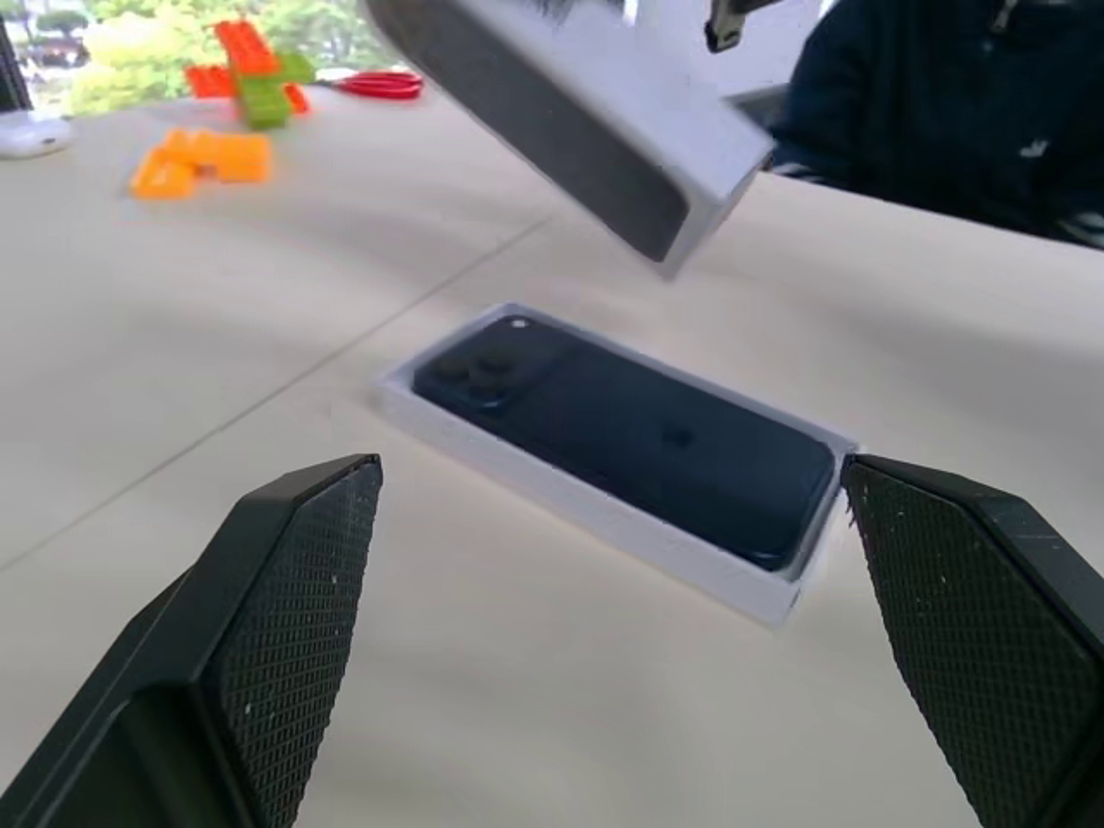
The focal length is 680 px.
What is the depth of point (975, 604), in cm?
7.2
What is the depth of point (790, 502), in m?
0.230
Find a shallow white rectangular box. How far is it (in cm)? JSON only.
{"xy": [765, 594], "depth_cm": 20.9}
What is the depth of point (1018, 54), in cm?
88.3
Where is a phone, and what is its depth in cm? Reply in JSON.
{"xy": [718, 470], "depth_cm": 23.9}
